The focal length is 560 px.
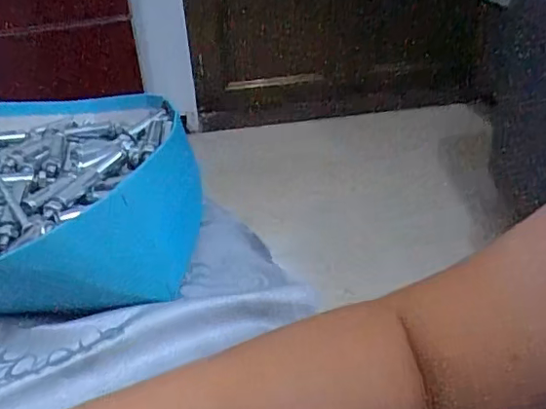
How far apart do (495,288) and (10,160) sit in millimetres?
341

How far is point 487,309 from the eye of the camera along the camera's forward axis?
0.31m

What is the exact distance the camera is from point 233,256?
1.461ft

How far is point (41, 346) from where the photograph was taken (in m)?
0.35

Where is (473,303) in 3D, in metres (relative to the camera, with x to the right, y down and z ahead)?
(0.106, 0.053, 0.310)

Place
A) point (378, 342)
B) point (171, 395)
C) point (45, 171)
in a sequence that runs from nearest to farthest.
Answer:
1. point (171, 395)
2. point (378, 342)
3. point (45, 171)

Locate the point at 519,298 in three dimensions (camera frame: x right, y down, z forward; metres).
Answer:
(0.127, 0.049, 0.303)

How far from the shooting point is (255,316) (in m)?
0.37

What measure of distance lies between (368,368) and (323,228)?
0.920 ft

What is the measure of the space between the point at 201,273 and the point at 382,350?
0.17 m

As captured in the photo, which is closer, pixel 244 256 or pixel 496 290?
pixel 496 290

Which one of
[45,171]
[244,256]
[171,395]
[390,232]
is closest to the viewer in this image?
[171,395]

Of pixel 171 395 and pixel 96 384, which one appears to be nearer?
pixel 171 395

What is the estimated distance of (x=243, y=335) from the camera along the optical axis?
0.36m

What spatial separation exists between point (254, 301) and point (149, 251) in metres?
0.09

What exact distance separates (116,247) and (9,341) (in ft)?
0.30

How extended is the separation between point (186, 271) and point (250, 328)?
83 mm

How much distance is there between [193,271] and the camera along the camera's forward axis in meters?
0.42

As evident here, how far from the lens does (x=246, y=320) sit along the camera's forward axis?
364 mm

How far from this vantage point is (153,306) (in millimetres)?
363

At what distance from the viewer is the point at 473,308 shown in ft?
1.02

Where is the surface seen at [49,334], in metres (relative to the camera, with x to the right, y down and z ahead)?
(-0.146, 0.085, 0.353)

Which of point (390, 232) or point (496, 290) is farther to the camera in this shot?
point (390, 232)
